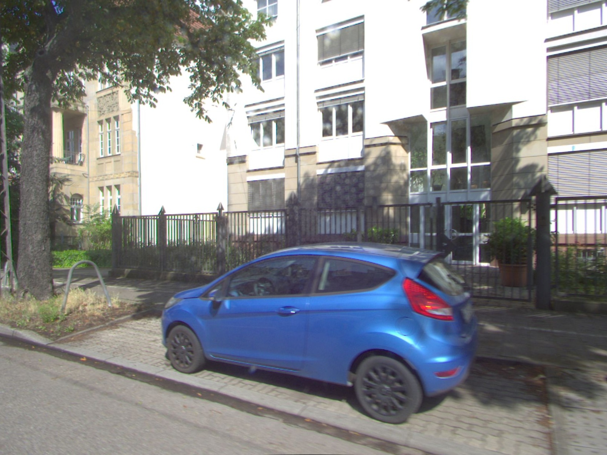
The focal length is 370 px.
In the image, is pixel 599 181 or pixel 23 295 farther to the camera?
pixel 599 181

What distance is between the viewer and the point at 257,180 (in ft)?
57.1

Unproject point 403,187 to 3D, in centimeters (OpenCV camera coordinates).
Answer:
(386, -149, 1432)

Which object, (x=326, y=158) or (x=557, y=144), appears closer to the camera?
(x=557, y=144)

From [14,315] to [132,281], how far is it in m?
4.79

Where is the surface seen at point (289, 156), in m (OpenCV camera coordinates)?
(-0.59, -3.01, 16.50)

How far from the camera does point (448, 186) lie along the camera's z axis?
13.6 metres

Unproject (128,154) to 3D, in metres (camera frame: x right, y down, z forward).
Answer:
(-10.36, -4.18, 22.34)

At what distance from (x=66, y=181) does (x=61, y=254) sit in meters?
6.28

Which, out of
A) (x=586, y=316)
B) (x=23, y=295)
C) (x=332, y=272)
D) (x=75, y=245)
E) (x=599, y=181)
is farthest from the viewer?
(x=75, y=245)

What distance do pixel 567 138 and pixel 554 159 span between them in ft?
2.14

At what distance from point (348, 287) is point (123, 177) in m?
22.0

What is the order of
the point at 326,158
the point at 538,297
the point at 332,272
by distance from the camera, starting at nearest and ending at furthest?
the point at 332,272
the point at 538,297
the point at 326,158

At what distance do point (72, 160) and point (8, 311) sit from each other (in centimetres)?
1971

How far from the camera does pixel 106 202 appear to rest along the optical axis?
23.5 meters

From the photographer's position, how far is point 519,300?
690 centimetres

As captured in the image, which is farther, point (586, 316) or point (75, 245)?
point (75, 245)

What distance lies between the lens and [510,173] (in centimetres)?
1219

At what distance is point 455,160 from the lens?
15.9m

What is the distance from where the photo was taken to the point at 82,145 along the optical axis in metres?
25.4

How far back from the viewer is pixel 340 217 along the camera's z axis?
50.5 ft

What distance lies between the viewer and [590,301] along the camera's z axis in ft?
20.9

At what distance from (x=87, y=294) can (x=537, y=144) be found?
13.4 m
